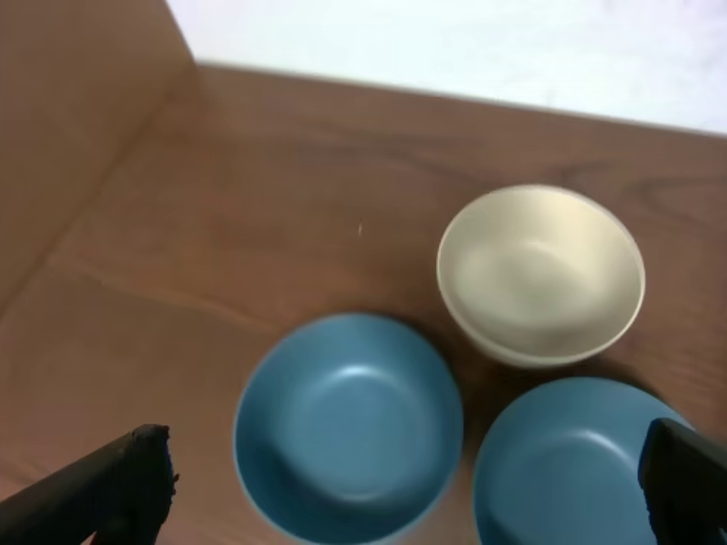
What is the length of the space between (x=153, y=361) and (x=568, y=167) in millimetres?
469

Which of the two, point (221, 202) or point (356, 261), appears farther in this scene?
point (221, 202)

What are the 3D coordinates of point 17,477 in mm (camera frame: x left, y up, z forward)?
(294, -175, 435)

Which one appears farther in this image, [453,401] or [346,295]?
[346,295]

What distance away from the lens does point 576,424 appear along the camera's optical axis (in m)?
0.380

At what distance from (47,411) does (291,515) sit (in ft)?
0.863

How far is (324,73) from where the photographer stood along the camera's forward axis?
64.0 centimetres

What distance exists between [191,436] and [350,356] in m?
0.153

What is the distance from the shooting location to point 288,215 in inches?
21.36

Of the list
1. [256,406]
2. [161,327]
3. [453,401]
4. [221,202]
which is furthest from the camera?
[221,202]

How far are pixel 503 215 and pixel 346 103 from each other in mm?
275

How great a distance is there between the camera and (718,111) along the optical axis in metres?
0.497

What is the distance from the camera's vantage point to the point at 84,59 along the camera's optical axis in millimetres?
542

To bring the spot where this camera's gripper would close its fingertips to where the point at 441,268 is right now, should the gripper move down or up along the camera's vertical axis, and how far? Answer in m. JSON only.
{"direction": "up", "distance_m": 0.037}

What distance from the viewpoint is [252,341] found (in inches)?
18.53

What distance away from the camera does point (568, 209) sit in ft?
1.431

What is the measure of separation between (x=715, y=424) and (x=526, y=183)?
28.5cm

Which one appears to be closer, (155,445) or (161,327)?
(155,445)

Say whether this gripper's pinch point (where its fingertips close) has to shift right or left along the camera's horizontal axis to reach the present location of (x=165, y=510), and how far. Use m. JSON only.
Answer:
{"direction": "left", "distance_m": 0.044}

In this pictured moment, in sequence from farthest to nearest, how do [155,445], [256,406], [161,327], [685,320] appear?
[161,327], [685,320], [256,406], [155,445]

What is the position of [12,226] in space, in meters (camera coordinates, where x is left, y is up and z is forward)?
(0.358, 0.047, 0.524)

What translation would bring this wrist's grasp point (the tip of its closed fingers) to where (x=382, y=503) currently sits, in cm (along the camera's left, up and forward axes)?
(-1.0, -14.6, 28.5)

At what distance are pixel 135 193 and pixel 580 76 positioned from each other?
0.520m

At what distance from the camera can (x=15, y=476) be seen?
43.6cm

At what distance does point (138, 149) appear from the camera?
62.7cm

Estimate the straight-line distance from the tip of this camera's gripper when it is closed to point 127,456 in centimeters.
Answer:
4.6

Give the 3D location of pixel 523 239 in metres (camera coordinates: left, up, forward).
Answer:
(-0.158, 0.032, 0.476)
